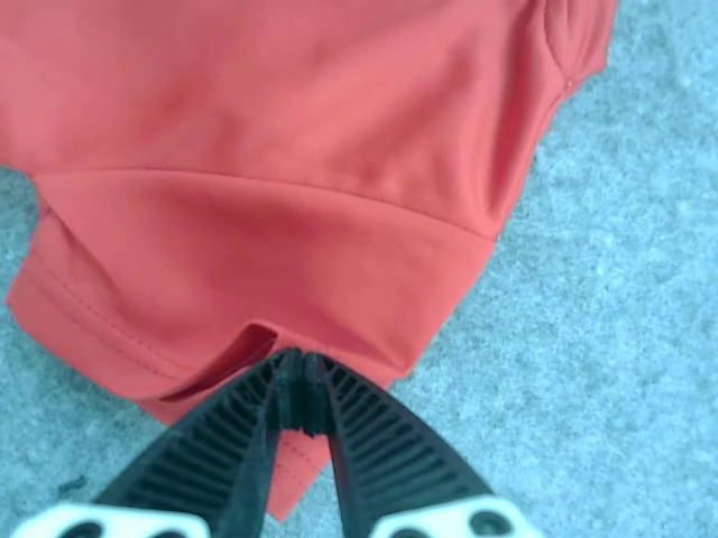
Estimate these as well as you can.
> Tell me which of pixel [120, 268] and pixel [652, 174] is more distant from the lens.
pixel [652, 174]
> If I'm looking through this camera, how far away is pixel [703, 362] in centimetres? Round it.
17 cm
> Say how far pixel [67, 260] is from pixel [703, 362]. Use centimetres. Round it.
20 cm
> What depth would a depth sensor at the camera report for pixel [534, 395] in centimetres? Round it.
16 cm
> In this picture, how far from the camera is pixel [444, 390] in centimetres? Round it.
16 cm
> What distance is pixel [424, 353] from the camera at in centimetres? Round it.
16 cm
